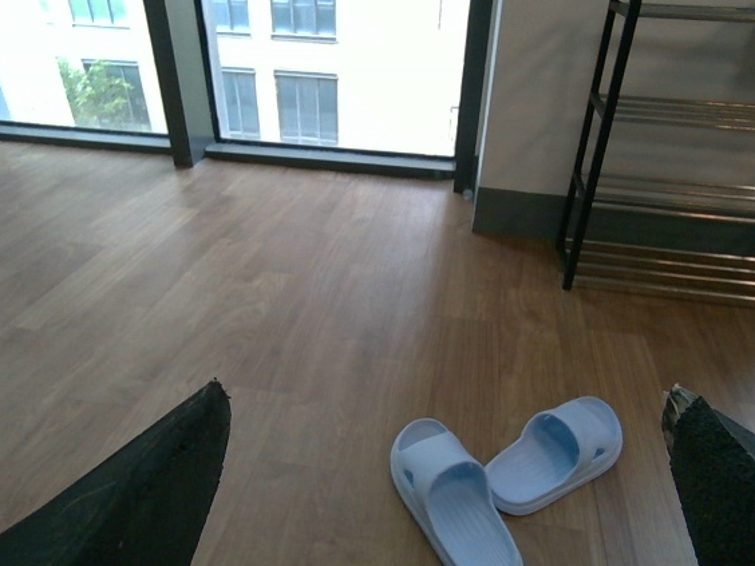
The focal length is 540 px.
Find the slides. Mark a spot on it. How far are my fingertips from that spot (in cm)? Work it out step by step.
Where the fingertips would meet: pixel (439, 400), depth ≈ 10.2 cm
Slides: pixel (453, 506), depth ≈ 62.3 cm
Ahead = object depth − fingertip depth = 62.3 − 10.2 = 52.1 cm
Right of the fingertips ≈ 6.1 cm
Down from the fingertips ≈ 23.4 cm
Straight-line distance = √(ahead² + right² + down²) = √(52.1² + 6.1² + 23.4²) = 57.4 cm
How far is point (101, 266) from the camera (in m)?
1.132
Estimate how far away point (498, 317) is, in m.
1.000
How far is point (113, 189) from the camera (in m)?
1.499
